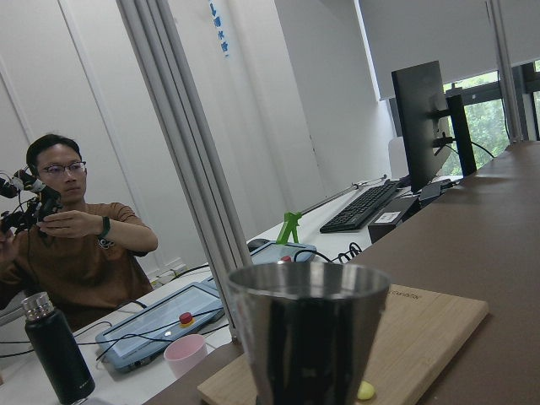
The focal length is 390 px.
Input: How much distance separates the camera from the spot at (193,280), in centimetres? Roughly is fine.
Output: 123 cm.
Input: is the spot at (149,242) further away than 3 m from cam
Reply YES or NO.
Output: NO.
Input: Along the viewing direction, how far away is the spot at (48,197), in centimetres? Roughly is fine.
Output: 109 cm.
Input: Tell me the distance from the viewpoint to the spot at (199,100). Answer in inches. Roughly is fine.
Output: 22 in.
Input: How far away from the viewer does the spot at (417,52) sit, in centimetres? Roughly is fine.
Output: 265 cm.
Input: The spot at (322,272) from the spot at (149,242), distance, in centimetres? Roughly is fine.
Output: 117 cm.
